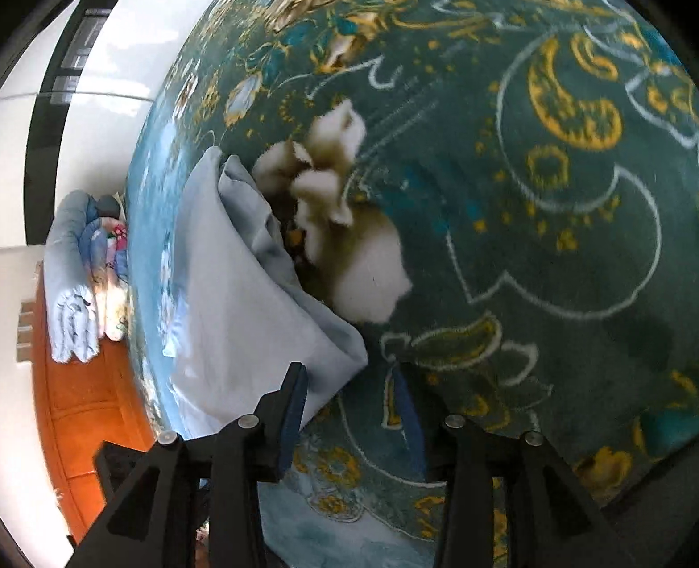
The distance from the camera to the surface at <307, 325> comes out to 13.7 centimeters.
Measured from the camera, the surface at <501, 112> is 8.5 centimeters away.
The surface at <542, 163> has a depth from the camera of 7.8 centimeters.
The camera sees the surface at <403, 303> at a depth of 12.0 centimeters.
